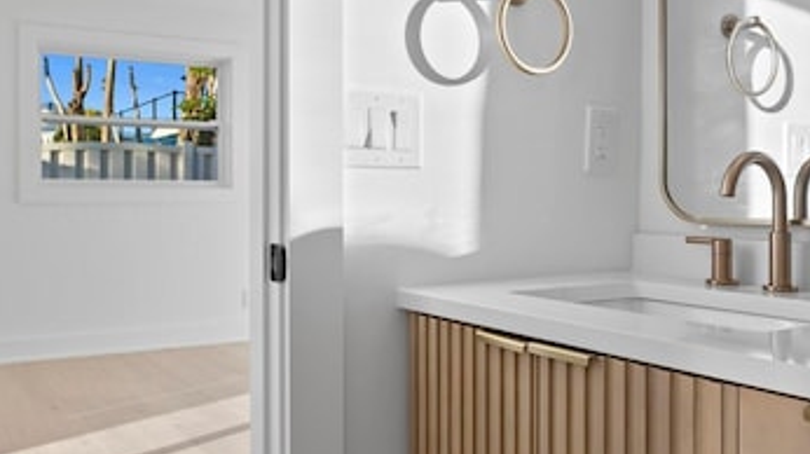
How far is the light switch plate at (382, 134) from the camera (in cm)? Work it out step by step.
Opposite edges: (382, 92), (382, 168)
Real span ≈ 12.3 cm
Span in pixels = 168 - 92 = 76 px
Focal length ≈ 820 px
Depth = focal length × real span / span in pixels = 820 × 12.3 / 76 = 132.7 cm
